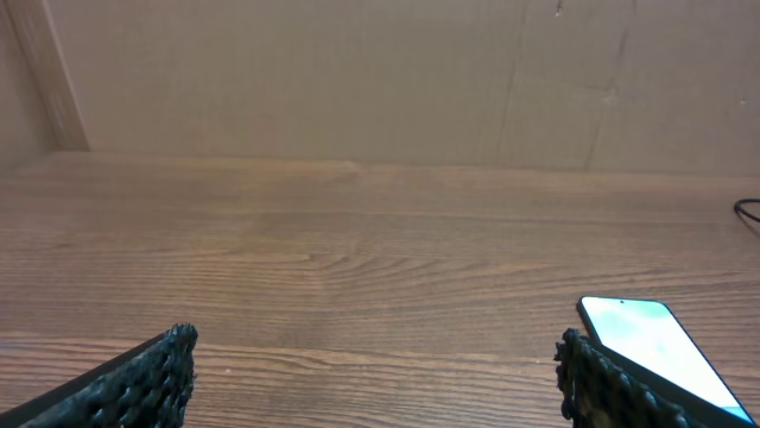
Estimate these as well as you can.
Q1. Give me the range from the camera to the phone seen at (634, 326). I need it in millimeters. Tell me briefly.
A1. About 317mm from the camera.

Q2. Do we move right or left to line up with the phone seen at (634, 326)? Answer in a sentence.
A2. That's right.

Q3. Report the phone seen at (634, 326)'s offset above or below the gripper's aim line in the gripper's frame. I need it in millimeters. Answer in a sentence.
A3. The gripper should go 150mm down.

